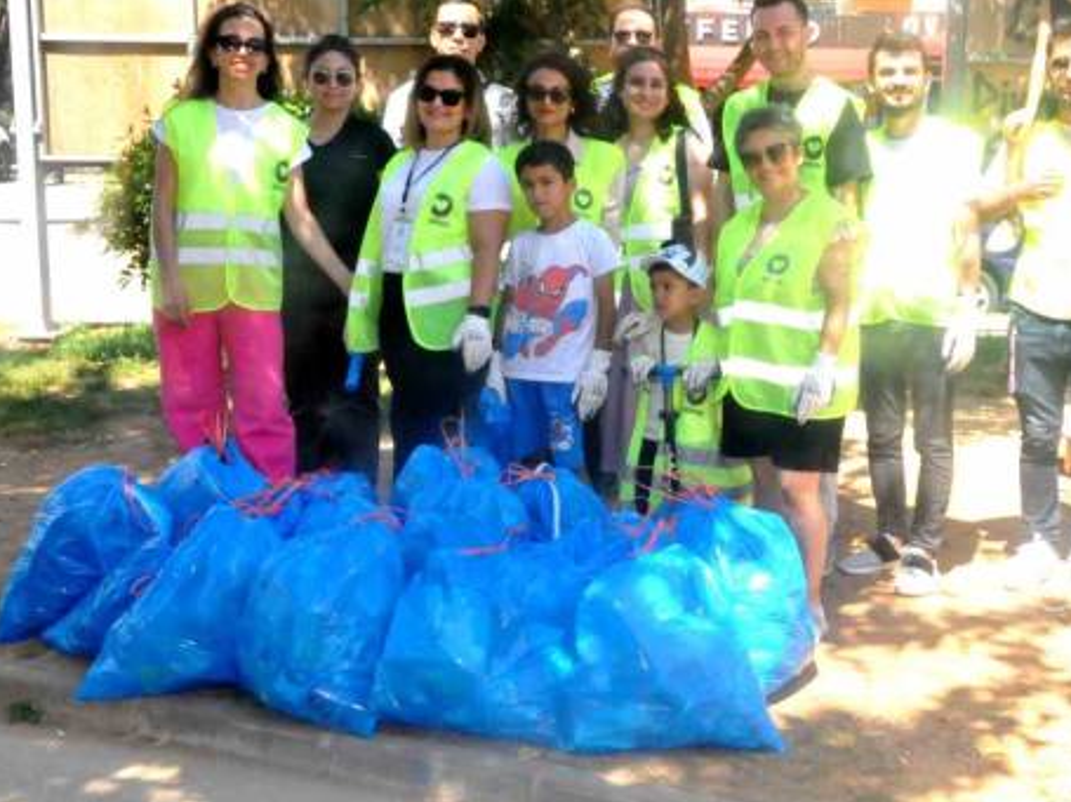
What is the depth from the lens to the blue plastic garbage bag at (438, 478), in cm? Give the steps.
Edges: (391, 500), (500, 466)
Actual span across the line of sight ≈ 34.9 cm
Span in pixels = √((500 - 391)² + (500 - 466)²) = 114 px
Focal length ≈ 1560 px
Distance = focal length × actual span / span in pixels = 1560 × 34.9 / 114 = 477.6 cm
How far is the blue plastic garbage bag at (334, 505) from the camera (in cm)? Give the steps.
Edges: (289, 528), (379, 506)
Actual span across the line of sight ≈ 27.7 cm
Span in pixels = √((379 - 289)² + (528 - 506)²) = 93 px
Distance = focal length × actual span / span in pixels = 1560 × 27.7 / 93 = 464.6 cm
